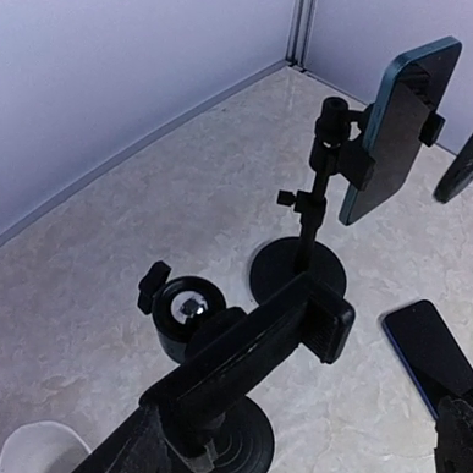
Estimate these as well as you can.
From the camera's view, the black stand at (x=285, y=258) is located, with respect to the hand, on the left.
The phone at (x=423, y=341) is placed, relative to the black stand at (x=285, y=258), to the right in this shot.
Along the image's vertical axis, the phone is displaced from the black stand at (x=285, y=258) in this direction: down.
